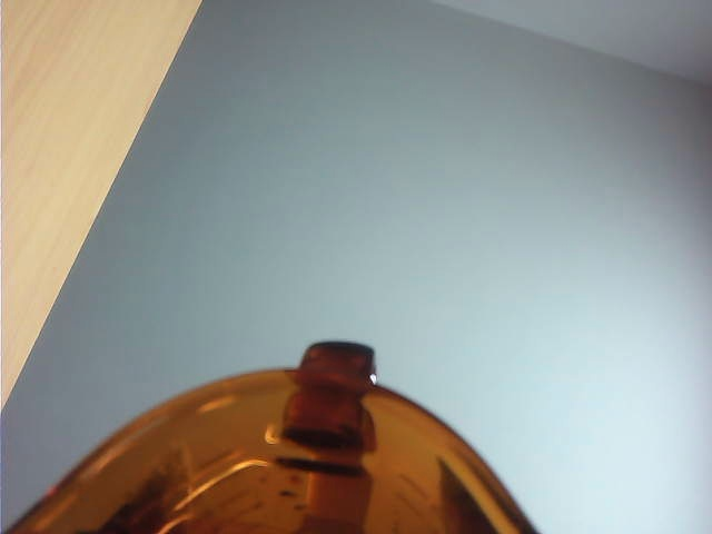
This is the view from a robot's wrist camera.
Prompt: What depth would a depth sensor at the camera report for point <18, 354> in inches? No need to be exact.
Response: 19 in

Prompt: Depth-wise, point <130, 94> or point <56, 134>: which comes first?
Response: point <56, 134>

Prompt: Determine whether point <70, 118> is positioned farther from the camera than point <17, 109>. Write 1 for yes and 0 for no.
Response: 1

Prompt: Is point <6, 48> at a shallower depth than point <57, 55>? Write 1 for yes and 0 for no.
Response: 1

